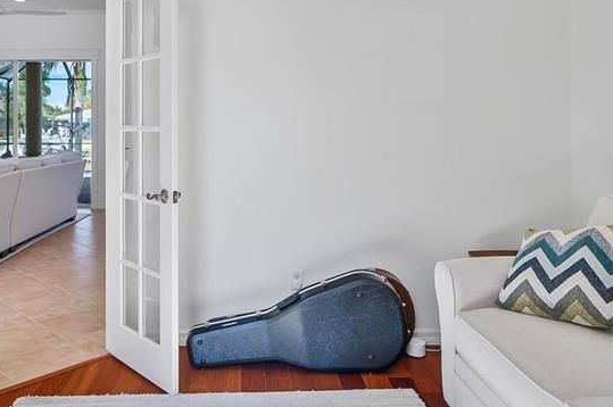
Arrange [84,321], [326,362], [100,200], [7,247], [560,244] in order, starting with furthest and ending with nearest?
[100,200] → [7,247] → [84,321] → [326,362] → [560,244]

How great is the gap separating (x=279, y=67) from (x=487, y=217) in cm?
141

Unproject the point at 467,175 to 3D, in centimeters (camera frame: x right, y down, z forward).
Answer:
(87, -17, 310)

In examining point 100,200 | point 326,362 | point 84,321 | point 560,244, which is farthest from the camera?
point 100,200

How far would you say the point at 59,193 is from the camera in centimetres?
589

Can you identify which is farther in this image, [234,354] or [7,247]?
[7,247]

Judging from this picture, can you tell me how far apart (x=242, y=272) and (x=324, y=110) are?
99 cm

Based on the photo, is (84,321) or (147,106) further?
(84,321)

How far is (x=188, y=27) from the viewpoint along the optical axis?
9.16 feet

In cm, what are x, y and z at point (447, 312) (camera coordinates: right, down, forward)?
(55, 42, 233)

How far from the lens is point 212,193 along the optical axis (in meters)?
2.93

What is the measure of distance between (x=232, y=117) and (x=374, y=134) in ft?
2.57

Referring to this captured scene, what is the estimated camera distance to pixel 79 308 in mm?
3517

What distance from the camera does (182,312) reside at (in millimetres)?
3015

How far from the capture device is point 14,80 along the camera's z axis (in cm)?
754

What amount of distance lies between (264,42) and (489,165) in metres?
1.40

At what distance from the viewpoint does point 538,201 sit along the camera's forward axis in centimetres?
316

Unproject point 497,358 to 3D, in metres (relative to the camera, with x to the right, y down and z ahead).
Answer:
(0.60, 0.49, 1.92)

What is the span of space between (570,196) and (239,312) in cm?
192

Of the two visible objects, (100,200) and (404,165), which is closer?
(404,165)

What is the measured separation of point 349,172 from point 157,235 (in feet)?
3.58

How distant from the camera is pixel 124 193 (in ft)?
8.90

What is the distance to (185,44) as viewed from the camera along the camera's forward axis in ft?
9.20
